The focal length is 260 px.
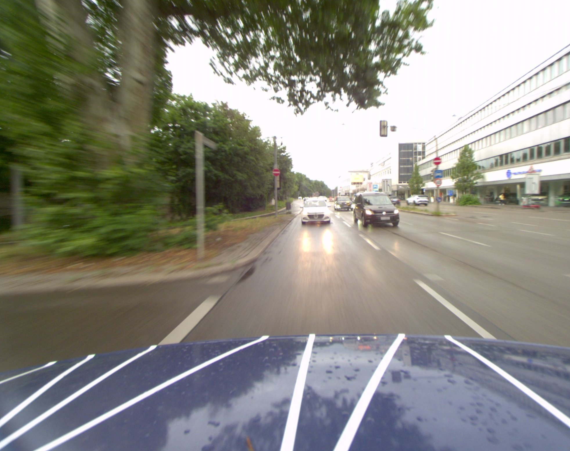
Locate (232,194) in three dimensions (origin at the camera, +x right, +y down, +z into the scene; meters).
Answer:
(-5.00, -3.11, 26.32)

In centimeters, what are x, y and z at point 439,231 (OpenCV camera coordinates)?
(678, 27, 1101)

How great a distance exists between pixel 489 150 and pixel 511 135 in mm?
5239

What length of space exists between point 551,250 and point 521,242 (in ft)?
4.03

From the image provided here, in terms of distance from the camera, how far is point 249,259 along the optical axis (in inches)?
282

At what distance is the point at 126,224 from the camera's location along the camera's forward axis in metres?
6.96

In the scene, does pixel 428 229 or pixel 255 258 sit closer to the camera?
pixel 255 258

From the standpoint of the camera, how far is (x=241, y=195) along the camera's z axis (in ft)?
95.5

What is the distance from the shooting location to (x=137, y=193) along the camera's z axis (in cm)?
787

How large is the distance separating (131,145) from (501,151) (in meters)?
44.2

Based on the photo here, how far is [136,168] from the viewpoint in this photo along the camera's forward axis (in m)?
7.28

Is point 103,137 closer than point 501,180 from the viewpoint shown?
Yes

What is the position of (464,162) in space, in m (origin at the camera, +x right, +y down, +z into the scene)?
(28.36, -9.83, 38.14)

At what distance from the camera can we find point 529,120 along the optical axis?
27.7 metres

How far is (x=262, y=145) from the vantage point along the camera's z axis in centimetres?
3182

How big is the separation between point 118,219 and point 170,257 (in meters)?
1.61

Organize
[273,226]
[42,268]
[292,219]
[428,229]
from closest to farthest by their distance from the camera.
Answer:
[42,268] → [428,229] → [273,226] → [292,219]

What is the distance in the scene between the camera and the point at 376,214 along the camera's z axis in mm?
12949

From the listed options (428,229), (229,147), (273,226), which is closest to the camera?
(428,229)

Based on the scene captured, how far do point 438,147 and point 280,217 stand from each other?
69.2 metres

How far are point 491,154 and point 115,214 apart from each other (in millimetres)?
46740

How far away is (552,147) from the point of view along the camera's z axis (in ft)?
88.4

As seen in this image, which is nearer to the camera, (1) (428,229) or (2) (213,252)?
(2) (213,252)
